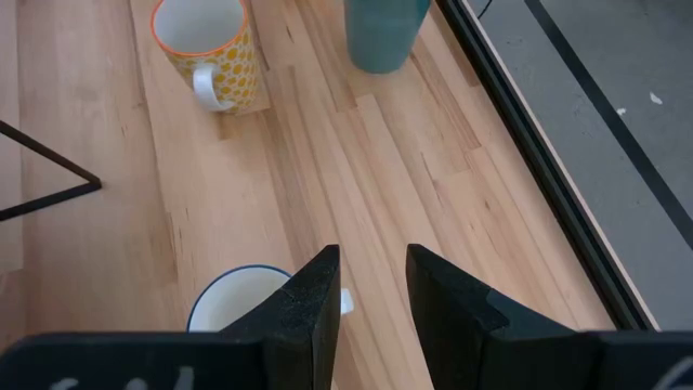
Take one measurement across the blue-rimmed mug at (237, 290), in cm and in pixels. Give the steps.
True span: about 6.7 cm
Edge pixels: (186, 326), (272, 267)
Span in the image = sqrt((272 - 186)^2 + (326 - 267)^2) = 104 px
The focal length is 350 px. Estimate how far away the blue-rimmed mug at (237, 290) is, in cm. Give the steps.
Depth = focal length * true span / span in the image = 350 * 6.7 / 104 = 22.5 cm
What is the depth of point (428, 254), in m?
0.098
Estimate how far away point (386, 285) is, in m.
0.344
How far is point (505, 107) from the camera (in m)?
0.407
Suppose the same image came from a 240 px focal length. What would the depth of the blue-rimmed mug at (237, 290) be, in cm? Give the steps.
Depth = focal length * true span / span in the image = 240 * 6.7 / 104 = 15.5 cm
